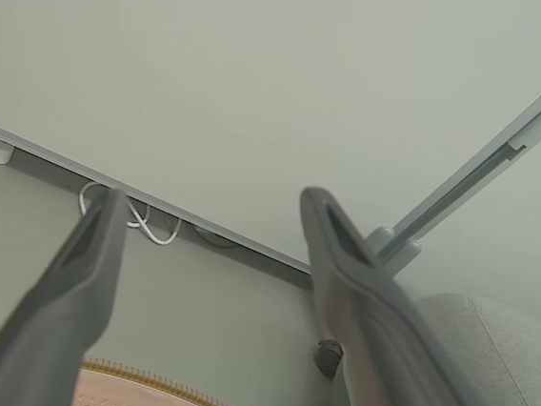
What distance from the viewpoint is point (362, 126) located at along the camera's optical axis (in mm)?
776

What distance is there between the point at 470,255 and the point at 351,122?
0.449 meters

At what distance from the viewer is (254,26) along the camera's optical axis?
0.645 m

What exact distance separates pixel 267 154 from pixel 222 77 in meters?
0.162

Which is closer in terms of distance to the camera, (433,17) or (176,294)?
(433,17)

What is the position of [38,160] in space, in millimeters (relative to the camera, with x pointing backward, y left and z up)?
(-810, 421, 77)

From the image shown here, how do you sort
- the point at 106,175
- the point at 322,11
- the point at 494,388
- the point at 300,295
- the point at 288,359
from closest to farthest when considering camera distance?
the point at 494,388, the point at 322,11, the point at 106,175, the point at 288,359, the point at 300,295

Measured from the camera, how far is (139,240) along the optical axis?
0.840 meters

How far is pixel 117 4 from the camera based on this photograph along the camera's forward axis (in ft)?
1.962

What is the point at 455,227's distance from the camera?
3.150 ft

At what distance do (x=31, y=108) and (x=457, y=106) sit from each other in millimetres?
678

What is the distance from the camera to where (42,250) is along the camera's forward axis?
69.1cm

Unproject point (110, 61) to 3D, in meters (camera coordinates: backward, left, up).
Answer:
(-0.648, 0.231, 0.206)

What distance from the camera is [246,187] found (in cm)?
83.0

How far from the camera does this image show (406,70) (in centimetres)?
72.0

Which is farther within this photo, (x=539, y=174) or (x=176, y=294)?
(x=539, y=174)

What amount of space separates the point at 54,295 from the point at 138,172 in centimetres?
73.3

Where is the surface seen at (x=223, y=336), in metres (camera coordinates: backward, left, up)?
(-0.813, 0.081, -0.229)

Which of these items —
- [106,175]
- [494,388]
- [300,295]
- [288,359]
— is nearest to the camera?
[494,388]

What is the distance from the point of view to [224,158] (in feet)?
2.576

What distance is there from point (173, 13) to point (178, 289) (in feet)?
1.511

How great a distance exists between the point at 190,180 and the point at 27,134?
0.911ft
